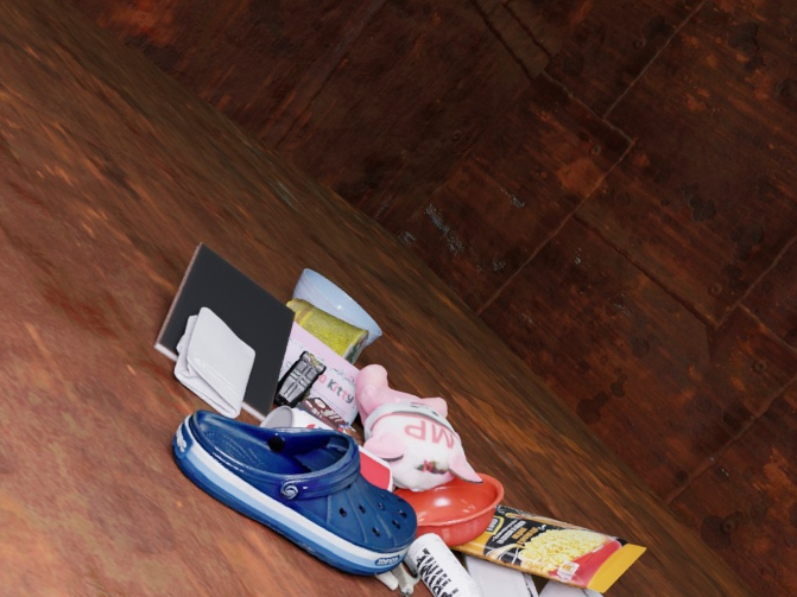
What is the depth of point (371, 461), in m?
1.22
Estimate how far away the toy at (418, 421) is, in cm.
122.8
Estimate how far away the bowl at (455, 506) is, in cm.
119.6
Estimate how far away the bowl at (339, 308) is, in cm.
163.4
